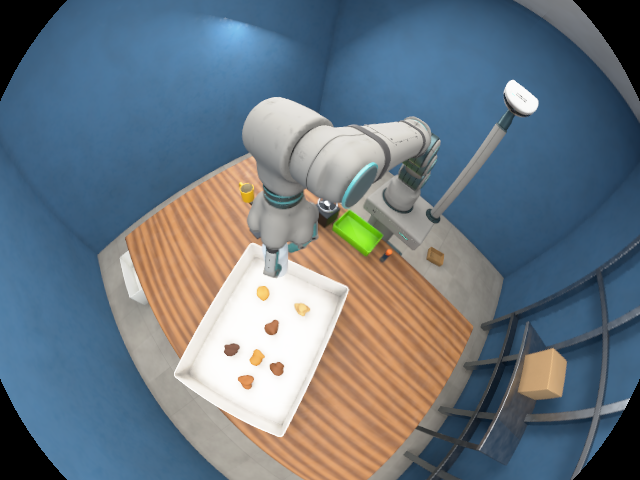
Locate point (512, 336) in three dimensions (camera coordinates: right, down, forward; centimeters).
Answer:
(161.1, 80.8, 109.6)

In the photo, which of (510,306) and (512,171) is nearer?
(512,171)

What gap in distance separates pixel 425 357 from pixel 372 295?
1.305 feet

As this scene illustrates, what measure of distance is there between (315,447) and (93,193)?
2360mm

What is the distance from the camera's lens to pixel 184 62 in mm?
988

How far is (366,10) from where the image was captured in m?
1.221

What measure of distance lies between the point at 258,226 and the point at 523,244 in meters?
2.694

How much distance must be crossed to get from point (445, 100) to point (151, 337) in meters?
3.334

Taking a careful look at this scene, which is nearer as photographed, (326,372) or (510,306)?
(326,372)

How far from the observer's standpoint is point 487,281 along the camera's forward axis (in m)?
1.900

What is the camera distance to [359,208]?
2.112m

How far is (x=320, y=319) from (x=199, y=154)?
200.6cm

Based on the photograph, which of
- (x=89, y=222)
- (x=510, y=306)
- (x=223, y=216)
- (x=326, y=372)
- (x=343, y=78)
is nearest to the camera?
(x=326, y=372)

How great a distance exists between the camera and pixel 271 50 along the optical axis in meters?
1.439

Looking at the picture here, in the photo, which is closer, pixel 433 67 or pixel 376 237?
pixel 376 237

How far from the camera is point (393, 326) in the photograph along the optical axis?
0.832m

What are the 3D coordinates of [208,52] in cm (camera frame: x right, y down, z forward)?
(-92.0, -154.7, 106.2)

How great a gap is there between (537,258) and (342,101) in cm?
308.1

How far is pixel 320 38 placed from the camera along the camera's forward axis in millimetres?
1629

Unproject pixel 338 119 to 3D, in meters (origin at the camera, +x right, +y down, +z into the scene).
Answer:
(0.254, -1.654, 2.554)

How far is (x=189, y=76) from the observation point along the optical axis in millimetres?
1122

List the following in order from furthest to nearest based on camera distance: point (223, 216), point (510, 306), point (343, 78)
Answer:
point (343, 78) → point (510, 306) → point (223, 216)

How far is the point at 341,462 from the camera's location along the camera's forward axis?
492 mm
